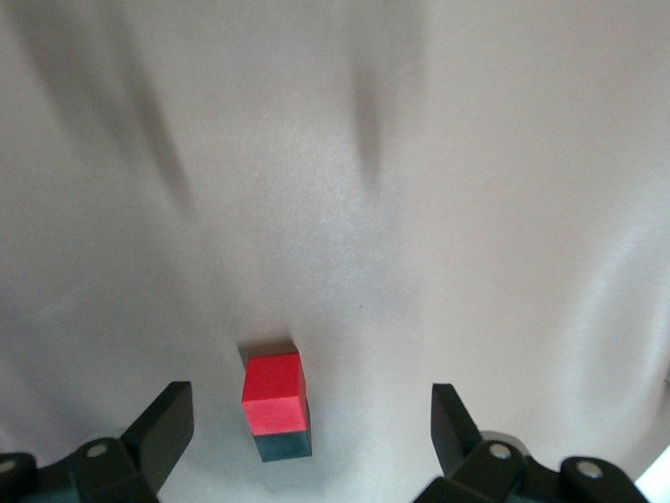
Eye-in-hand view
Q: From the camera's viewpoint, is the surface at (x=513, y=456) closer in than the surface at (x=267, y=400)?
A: yes
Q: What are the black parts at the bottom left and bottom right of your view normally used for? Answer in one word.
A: Grasping
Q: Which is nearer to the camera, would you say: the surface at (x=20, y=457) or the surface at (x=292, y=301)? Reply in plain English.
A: The nearer one is the surface at (x=20, y=457).
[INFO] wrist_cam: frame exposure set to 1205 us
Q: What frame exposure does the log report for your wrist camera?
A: 1205 us
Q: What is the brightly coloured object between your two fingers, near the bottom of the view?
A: A red cube
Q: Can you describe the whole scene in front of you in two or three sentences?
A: I see a pale, slightly shiny surface with soft shadows and reflections across it. A red cube sits against a dark teal block near the bottom, left of centre. My two black gripper fingers reach in from the bottom corners.
